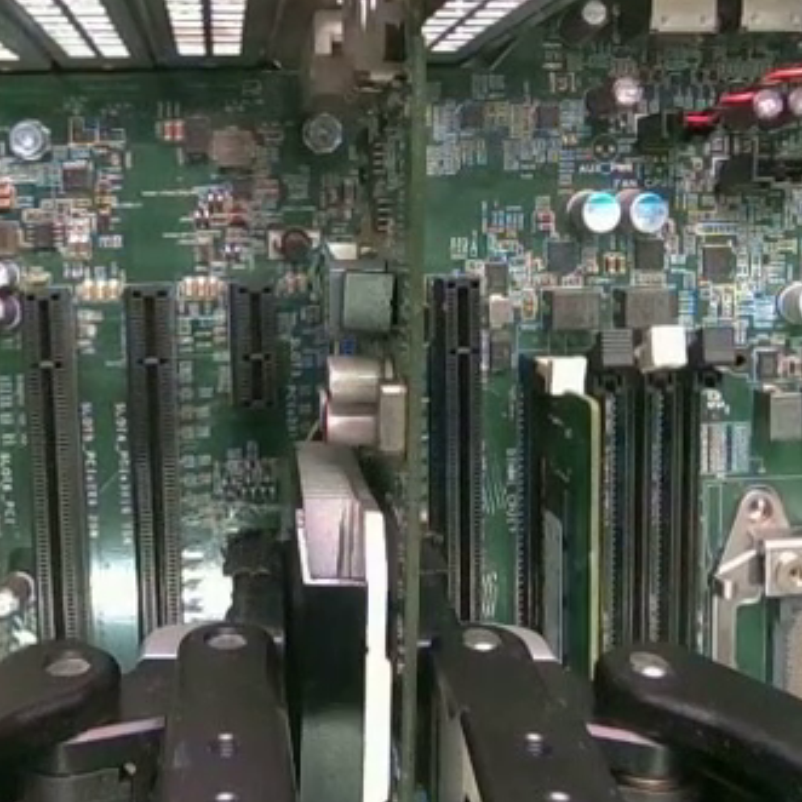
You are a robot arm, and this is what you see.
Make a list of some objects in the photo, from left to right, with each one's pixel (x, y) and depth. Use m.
black expansion slot: [52, 388]; 0.192 m
black expansion slot: [149, 311]; 0.190 m
black expansion slot: [253, 335]; 0.190 m
black expansion slot: [456, 405]; 0.194 m
silver cylindrical capacitor: [592, 214]; 0.191 m

